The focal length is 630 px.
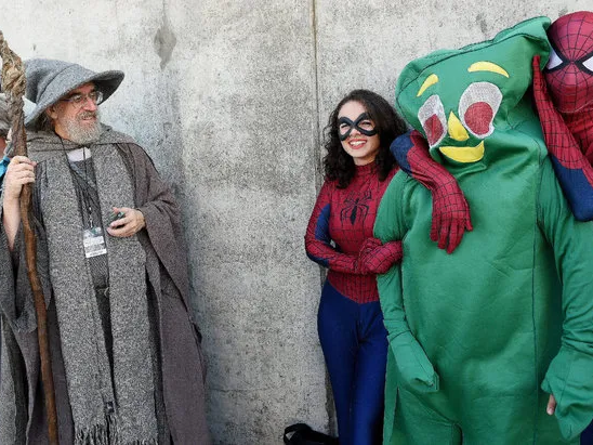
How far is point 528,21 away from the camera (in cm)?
204

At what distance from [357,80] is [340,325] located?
1.18 m

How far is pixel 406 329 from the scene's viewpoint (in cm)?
225

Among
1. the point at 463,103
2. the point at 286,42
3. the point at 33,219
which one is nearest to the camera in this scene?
the point at 463,103

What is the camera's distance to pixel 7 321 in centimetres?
275

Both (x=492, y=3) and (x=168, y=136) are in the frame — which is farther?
(x=168, y=136)

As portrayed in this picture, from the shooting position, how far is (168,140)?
3523 millimetres

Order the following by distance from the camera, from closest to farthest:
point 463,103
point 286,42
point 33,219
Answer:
point 463,103
point 33,219
point 286,42

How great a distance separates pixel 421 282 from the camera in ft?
7.11

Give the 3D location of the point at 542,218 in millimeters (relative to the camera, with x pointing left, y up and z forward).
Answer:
(-763, 13, 1944)

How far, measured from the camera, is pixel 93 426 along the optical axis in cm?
285

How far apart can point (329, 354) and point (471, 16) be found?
1.66m

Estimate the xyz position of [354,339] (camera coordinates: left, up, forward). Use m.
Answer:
(-0.26, -0.52, 2.84)

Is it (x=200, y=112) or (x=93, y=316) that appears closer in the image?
(x=93, y=316)

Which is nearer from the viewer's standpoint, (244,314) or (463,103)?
(463,103)

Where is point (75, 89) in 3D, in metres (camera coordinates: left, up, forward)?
(0.99, 0.59, 2.86)

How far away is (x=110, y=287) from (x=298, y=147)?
1.15 m

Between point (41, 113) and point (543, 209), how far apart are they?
2120mm

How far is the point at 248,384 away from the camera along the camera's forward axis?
3.58m

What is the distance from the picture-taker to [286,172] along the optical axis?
331 centimetres

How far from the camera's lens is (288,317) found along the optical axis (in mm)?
3440

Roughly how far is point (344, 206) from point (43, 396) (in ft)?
5.19

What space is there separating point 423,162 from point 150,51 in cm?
198
